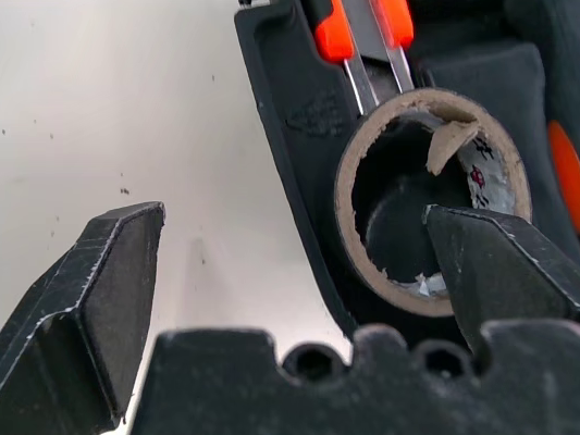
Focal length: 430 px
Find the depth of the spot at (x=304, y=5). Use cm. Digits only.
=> 12
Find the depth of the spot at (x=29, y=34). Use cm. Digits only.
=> 13
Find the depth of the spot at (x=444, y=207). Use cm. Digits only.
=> 11
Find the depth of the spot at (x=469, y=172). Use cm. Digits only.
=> 11
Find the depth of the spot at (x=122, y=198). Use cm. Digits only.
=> 13
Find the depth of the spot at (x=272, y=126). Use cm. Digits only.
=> 11
